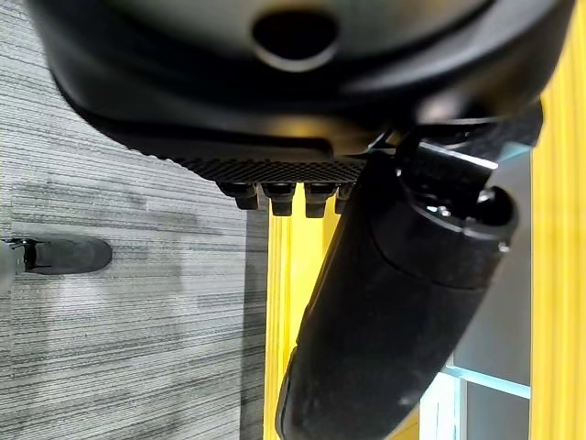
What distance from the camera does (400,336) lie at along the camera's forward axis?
0.235 feet

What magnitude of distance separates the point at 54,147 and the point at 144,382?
455 mm

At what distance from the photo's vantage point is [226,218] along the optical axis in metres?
0.628

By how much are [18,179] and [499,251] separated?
64.0cm

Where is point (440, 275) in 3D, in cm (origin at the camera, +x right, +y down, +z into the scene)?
(3.1, 1.1, 6.4)

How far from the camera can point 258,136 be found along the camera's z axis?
0.056 meters

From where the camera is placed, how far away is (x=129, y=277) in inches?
20.56

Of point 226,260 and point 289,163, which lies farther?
point 226,260

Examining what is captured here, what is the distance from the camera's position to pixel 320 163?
0.072m

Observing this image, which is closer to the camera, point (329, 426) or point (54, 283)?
point (329, 426)

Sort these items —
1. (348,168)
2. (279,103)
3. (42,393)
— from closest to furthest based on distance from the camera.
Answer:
1. (279,103)
2. (348,168)
3. (42,393)

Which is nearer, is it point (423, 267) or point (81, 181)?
point (423, 267)

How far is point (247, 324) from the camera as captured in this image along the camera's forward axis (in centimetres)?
65.3

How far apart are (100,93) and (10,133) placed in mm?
601

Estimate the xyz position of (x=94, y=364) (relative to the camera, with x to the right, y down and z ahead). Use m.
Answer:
(-0.378, 0.241, 0.493)

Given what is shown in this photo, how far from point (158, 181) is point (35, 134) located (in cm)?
19.4

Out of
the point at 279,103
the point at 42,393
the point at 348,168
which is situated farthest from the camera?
the point at 42,393

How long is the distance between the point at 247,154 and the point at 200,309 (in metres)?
0.600

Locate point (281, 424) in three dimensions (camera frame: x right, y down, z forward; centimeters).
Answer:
(-0.9, 6.8, 9.6)

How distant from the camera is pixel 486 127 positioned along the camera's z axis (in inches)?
2.17

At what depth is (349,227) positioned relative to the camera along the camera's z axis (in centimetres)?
7.3

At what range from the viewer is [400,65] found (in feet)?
0.153

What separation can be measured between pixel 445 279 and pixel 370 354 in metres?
0.029
